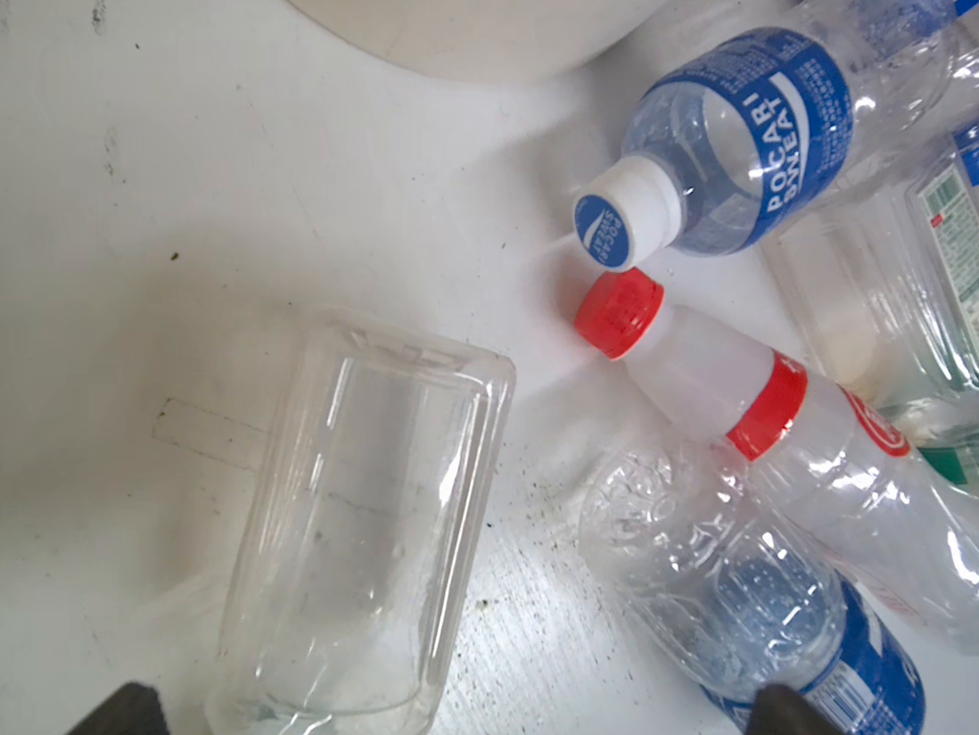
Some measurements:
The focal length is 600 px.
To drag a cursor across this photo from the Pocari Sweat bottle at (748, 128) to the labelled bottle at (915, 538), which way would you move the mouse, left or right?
right

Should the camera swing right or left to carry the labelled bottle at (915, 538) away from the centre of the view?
left

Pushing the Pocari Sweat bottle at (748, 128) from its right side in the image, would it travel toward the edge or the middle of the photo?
the middle

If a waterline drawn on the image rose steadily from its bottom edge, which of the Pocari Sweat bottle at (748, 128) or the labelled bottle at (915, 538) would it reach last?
the Pocari Sweat bottle

